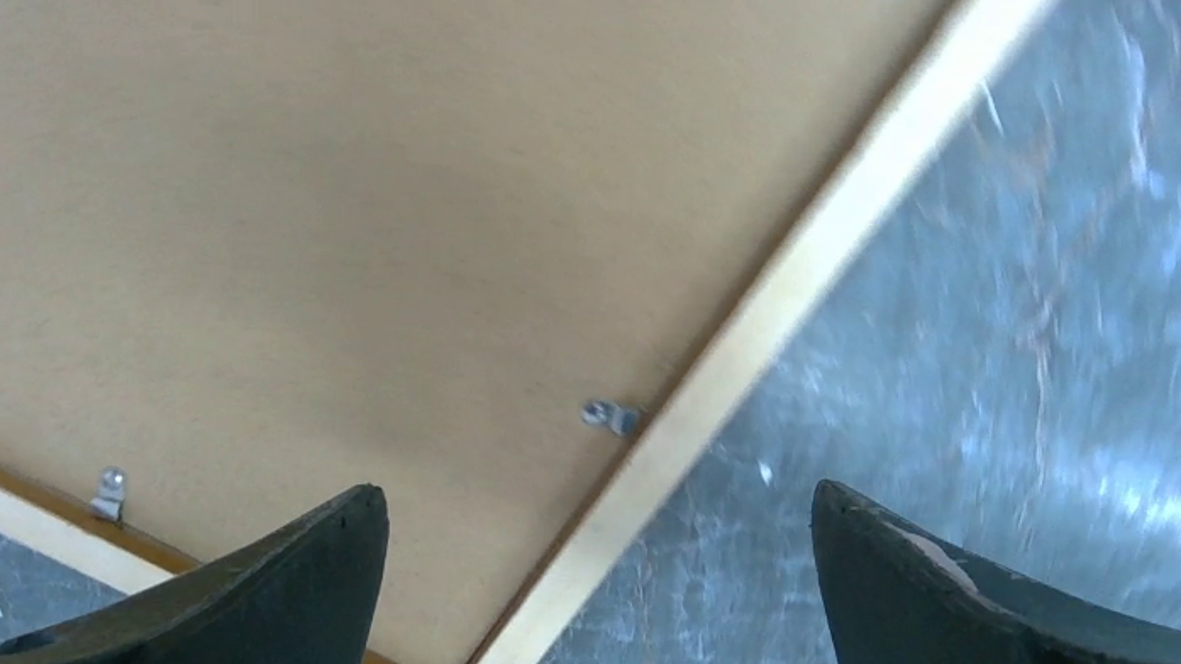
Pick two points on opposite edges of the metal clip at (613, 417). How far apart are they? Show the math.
Real size ≈ 1.6 cm
Edge pixels: (583, 407), (637, 426)
Apparent size = √((637 - 583)² + (426 - 407)²) = 57 px
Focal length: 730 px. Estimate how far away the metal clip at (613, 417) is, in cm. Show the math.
Distance from the camera = focal length · real size / apparent size = 730 · 1.6 / 57 = 20.5 cm
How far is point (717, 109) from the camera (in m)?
0.172
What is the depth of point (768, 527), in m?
0.224
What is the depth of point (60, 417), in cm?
20.4
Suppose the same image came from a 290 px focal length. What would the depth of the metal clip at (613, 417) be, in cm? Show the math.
Distance from the camera = focal length · real size / apparent size = 290 · 1.6 / 57 = 8.1 cm
